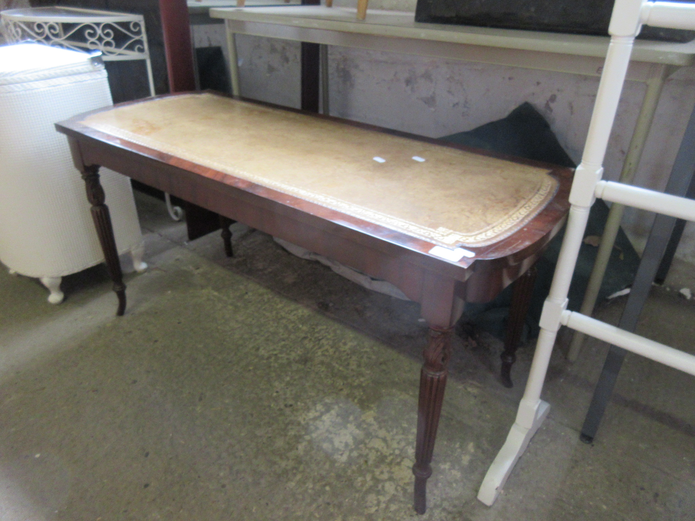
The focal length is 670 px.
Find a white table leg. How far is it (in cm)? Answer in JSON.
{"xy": [615, 207], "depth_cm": 147.2}
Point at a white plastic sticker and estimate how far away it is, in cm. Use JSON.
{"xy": [451, 253], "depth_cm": 107.7}
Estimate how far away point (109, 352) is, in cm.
175.9
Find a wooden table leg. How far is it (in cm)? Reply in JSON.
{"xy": [433, 373], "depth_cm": 120.6}
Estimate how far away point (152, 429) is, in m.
1.525
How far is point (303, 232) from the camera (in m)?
1.248
